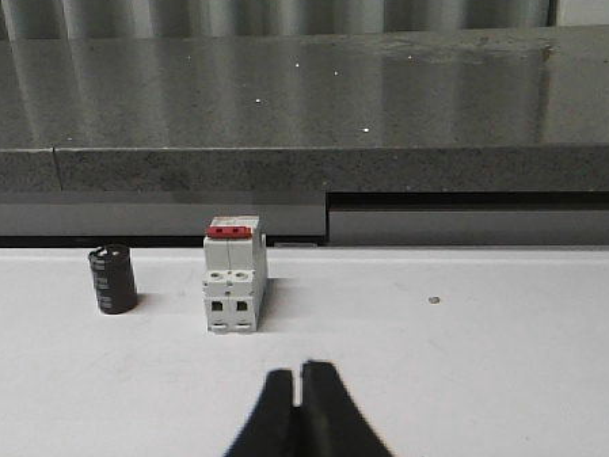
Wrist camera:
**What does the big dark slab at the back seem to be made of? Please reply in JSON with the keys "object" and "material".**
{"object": "big dark slab at the back", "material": "polished stone, or something made to look like it"}

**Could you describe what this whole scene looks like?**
A small black cylinder and a pale block with a red part on top stand on a light, flat surface. Behind them is a dark, shiny slab with a speckled front edge, and dark gripper tips show blurrily at the bottom of the view.

**At what distance from the camera does the switch block @ x=235, y=275 appear in mm? A rough figure will do.**
approximately 468 millimetres

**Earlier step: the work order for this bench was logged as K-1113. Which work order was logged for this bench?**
Work order K-1113.

**i need the depth for point x=239, y=383
[mm] A rough figure will do.**
approximately 428 millimetres

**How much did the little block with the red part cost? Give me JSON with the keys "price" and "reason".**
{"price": null, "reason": "I can't tell, because a photo doesn't show what it cost."}

**In this picture, how far from the camera is the black cylinder @ x=114, y=278 in mm? A rough figure will do.**
approximately 496 millimetres

